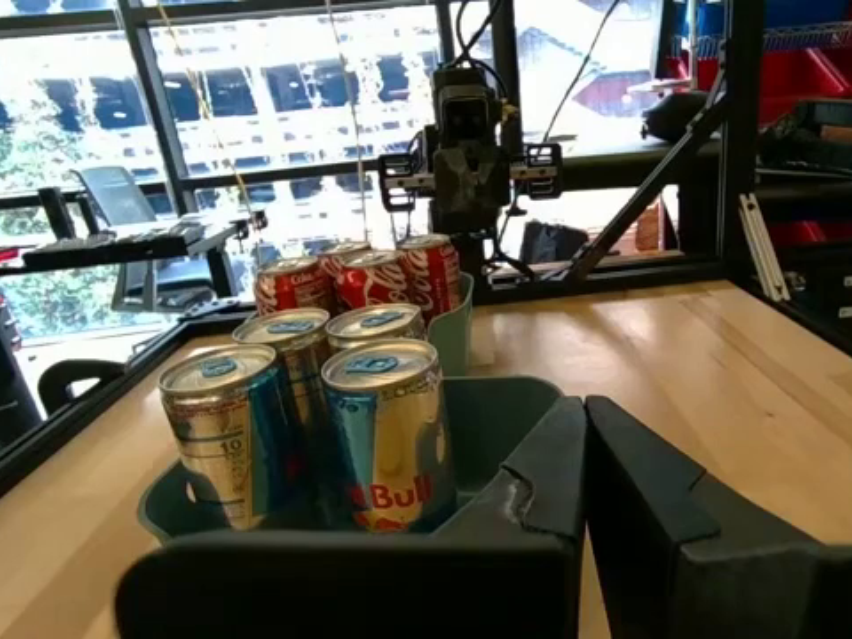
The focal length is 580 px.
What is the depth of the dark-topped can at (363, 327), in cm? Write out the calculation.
True size ≈ 5.0 cm
Endpoints: (329, 333), (422, 318)
Size in the image = √((422 − 329)² + (333 − 318)²) = 94 px
Depth = focal length × true size ÷ size in the image = 580 × 5.0 ÷ 94 = 30.9 cm
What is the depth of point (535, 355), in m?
0.625
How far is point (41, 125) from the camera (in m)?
3.297
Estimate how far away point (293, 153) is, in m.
3.418
